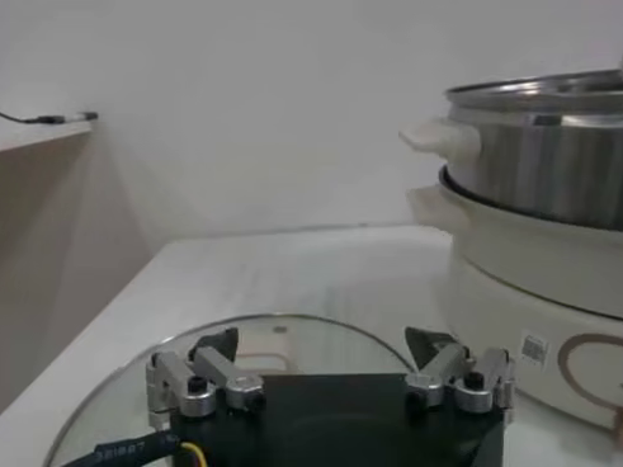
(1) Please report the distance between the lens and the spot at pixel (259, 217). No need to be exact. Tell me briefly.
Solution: Roughly 71 centimetres from the viewpoint.
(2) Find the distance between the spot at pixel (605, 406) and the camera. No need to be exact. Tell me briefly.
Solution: 26 centimetres or so.
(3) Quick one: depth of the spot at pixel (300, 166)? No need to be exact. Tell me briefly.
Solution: Depth: 67 centimetres.
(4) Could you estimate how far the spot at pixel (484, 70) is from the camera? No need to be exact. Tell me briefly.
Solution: Somewhere near 61 centimetres.
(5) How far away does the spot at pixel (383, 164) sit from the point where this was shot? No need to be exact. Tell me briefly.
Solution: Around 66 centimetres.
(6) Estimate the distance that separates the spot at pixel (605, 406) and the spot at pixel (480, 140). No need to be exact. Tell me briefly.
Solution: Around 19 centimetres.
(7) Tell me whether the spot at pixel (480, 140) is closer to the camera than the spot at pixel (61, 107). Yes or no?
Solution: Yes.
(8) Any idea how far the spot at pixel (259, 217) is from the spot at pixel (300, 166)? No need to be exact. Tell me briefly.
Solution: I'd say 11 centimetres.
